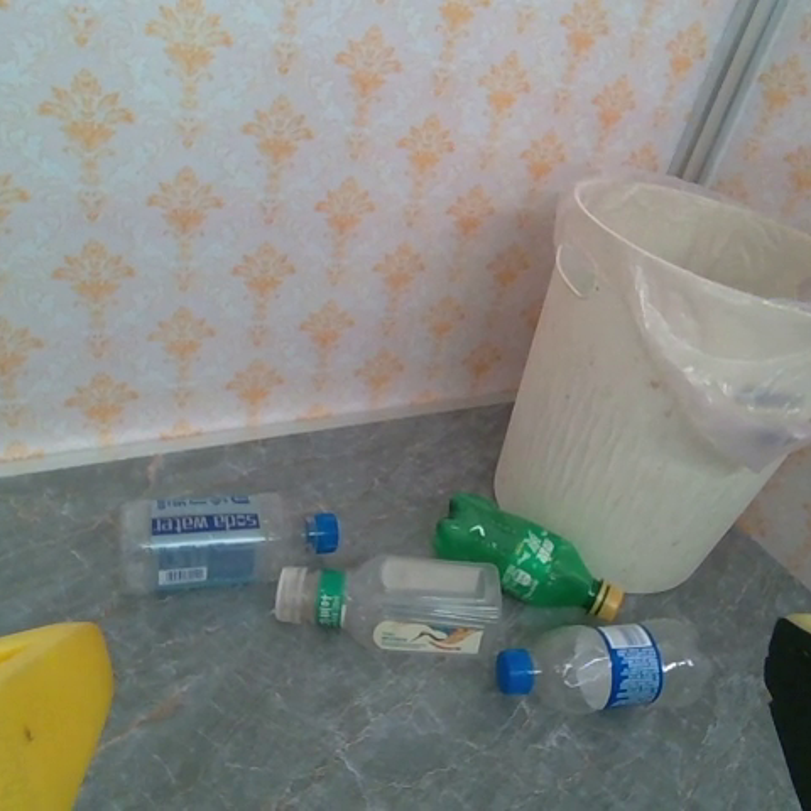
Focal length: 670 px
can u tell if the blue cap at (516, 668) is left or right of gripper right
gap between jaw tips and the blue-capped bottle at (201, 541)? Answer in cm. 41.7 centimetres
up or down in the picture so the gripper points at the blue cap at (516, 668) down
find the forward offset of the blue cap at (516, 668) from the fingertips along the gripper's pointing direction
Answer in cm. 26.8 centimetres
